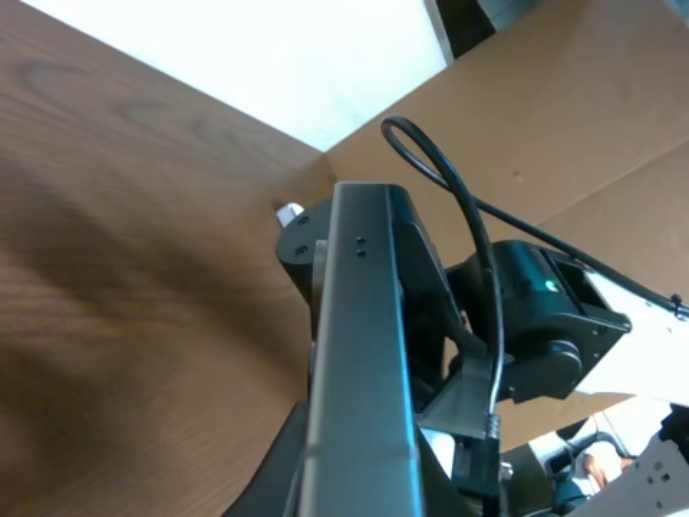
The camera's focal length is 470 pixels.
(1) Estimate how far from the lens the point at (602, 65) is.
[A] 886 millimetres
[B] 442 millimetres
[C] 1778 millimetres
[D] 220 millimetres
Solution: [A]
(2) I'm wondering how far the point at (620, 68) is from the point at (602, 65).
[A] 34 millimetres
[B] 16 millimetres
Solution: [A]
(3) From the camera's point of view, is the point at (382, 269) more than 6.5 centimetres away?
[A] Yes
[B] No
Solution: [A]
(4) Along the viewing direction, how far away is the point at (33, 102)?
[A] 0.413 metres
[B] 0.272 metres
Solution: [A]
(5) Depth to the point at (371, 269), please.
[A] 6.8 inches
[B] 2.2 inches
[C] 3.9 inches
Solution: [C]
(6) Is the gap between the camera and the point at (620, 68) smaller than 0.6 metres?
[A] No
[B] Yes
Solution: [A]
